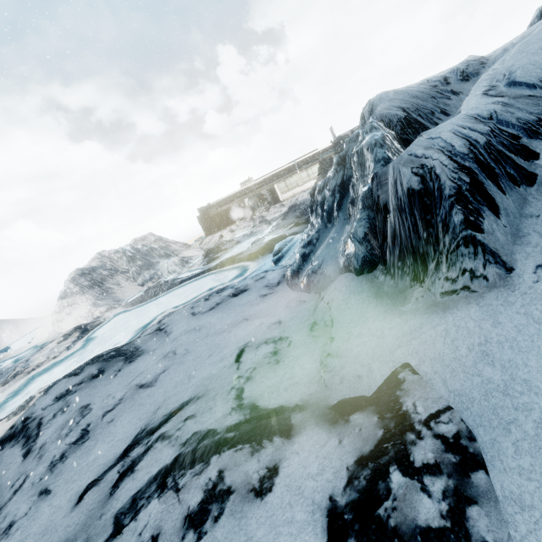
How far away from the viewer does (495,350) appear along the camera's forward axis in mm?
3387

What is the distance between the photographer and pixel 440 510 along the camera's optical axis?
260cm

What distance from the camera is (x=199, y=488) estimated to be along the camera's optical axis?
155 inches

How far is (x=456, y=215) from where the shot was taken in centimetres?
436

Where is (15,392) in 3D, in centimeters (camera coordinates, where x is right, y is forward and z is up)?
(-1512, 1605, -720)

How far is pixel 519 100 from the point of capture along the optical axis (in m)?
5.25

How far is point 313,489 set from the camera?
341 centimetres

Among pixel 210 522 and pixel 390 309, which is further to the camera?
pixel 390 309

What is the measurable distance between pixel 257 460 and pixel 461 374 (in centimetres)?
311

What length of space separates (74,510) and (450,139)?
9.78 meters

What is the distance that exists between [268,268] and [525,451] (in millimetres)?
12837

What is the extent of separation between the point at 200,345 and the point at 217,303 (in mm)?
3446

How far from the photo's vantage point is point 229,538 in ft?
10.9

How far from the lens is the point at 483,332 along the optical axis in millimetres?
3643

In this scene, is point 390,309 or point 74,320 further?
point 74,320

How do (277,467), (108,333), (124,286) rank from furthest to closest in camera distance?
(124,286), (108,333), (277,467)

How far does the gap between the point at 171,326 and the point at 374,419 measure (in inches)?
453

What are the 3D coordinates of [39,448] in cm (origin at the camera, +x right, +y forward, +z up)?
(-670, 784, -513)

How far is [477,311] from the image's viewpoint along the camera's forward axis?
3928 mm

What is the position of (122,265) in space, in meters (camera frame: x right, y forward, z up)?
(-19.56, 35.66, 0.72)

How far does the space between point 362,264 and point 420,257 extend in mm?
2198

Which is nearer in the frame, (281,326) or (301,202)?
(281,326)

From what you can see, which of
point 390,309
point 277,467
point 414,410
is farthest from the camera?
point 390,309
